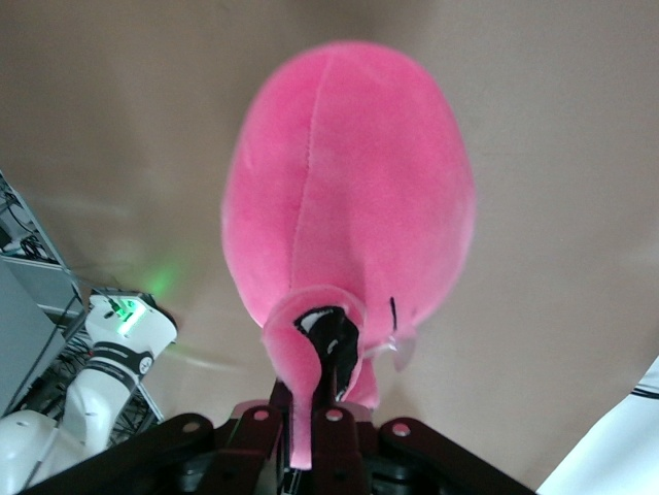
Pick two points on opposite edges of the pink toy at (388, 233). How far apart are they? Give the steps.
Actual size ≈ 12.2 cm
Opposite edges: (235, 282), (474, 206)
Size in the image = √((474 - 235)² + (282 - 206)²) = 251 px
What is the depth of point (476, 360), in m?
0.774
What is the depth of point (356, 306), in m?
0.161
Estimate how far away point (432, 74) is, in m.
0.447
